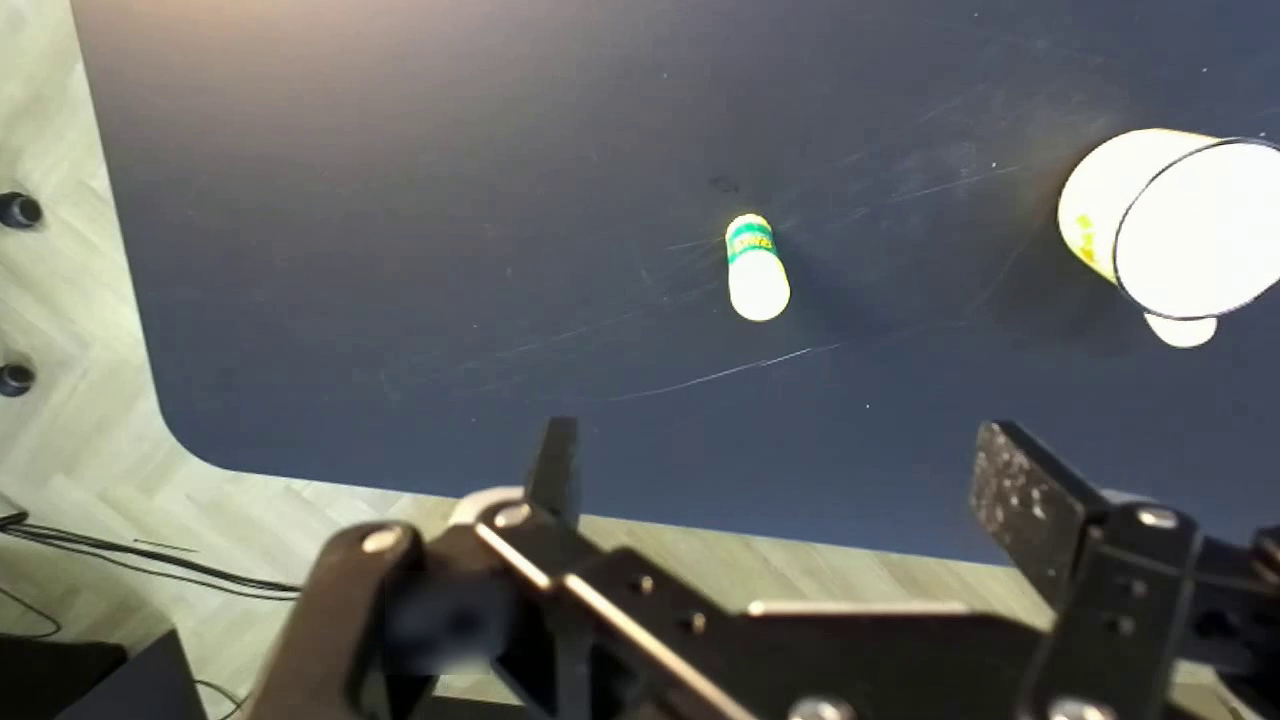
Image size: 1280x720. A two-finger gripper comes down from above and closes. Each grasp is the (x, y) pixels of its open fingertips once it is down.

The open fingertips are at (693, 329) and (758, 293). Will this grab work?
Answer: No

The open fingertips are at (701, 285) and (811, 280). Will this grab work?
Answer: Yes

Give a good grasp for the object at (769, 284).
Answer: [[711, 284], [802, 267]]

